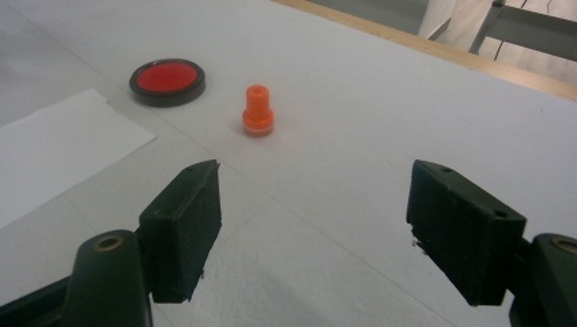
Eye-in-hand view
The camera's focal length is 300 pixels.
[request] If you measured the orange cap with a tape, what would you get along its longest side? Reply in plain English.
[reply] About 40 mm, I think.
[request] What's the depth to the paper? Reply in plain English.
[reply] It's 228 mm away.
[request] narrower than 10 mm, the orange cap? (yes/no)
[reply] No
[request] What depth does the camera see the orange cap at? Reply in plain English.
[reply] I'd say 233 mm.
